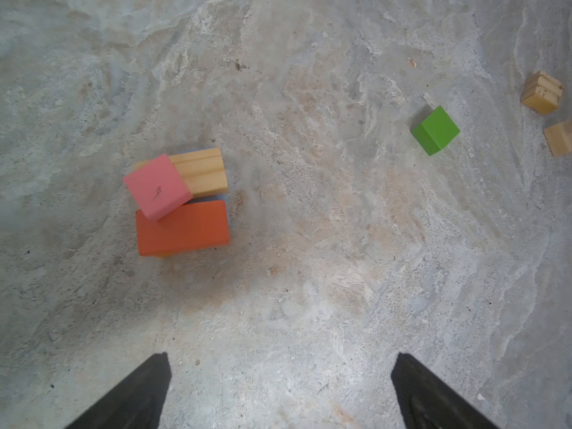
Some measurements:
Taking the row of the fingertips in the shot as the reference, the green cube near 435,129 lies above it.
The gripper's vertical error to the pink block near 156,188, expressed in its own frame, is 0.040m up.
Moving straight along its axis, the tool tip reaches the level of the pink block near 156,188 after 0.088m.
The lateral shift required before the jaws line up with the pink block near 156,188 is 0.078m left.
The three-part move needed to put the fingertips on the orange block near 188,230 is 0.063m left, 0.012m up and 0.088m forward.
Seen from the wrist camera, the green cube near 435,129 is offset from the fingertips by 0.146m right.
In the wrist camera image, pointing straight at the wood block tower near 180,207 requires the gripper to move up.
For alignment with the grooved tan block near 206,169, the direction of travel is left.
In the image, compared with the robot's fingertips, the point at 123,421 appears lower.
